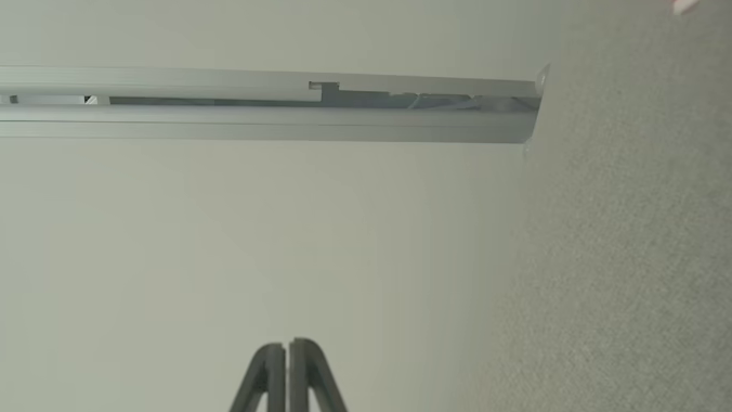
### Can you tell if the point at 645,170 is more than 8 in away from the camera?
Yes

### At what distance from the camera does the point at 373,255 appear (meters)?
Around 0.736 m

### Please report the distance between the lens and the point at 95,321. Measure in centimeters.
Around 72.6 cm

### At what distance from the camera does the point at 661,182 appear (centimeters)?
Around 24.0 cm

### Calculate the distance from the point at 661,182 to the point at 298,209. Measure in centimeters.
Around 50.8 cm

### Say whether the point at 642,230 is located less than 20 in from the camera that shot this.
Yes

